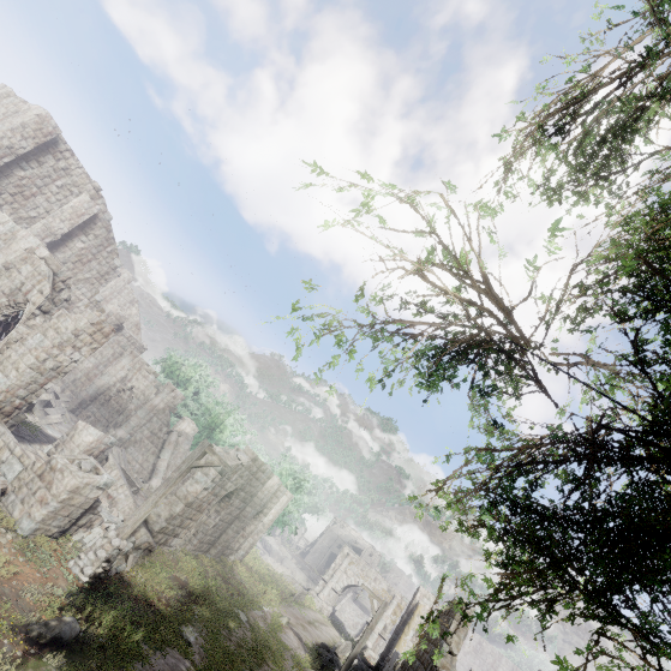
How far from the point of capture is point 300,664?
17284 mm

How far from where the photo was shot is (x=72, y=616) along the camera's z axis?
27.7 ft

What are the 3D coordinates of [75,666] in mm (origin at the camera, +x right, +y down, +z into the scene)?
(-5066, 6452, 7037)

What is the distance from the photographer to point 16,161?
22062mm

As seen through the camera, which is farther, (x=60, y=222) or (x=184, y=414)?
(x=184, y=414)

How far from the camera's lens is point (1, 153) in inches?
831

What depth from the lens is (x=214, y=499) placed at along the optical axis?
18.6m

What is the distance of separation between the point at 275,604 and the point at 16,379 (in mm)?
21048

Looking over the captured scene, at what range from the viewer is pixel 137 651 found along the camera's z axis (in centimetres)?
871

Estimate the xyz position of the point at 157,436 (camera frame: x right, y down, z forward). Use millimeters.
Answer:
(-12395, 7094, 26064)

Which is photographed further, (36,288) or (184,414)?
(184,414)

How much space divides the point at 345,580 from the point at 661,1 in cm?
4330

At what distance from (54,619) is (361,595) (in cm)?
8504

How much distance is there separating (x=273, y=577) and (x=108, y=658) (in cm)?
2768

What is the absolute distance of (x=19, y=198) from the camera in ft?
75.5

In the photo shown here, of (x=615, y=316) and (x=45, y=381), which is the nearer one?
(x=615, y=316)

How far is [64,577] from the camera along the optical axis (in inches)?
375

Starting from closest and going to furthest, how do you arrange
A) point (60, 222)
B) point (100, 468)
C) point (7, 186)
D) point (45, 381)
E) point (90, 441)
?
point (100, 468)
point (45, 381)
point (90, 441)
point (7, 186)
point (60, 222)

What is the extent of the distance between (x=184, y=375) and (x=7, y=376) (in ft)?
111

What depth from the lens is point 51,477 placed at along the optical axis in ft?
34.0

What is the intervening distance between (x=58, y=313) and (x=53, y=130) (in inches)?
618

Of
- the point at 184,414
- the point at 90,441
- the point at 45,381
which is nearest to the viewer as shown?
the point at 45,381

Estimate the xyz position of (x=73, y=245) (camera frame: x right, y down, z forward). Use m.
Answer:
(-18.51, -6.26, 26.83)
